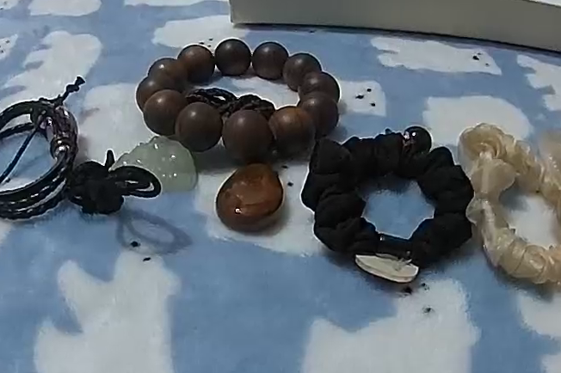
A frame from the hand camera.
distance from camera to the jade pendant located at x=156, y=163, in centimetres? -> Around 20.9 cm.
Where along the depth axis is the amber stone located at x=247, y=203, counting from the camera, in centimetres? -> 18.7 cm or so.
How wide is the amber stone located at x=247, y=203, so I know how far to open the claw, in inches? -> Close to 1.0 in.
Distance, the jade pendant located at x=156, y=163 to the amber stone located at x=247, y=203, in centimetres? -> The distance is about 4.6 cm.
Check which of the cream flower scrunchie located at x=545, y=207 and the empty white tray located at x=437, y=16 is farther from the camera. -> The empty white tray is farther.
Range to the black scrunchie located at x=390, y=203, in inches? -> The black scrunchie located at x=390, y=203 sits about 7.7 in away.
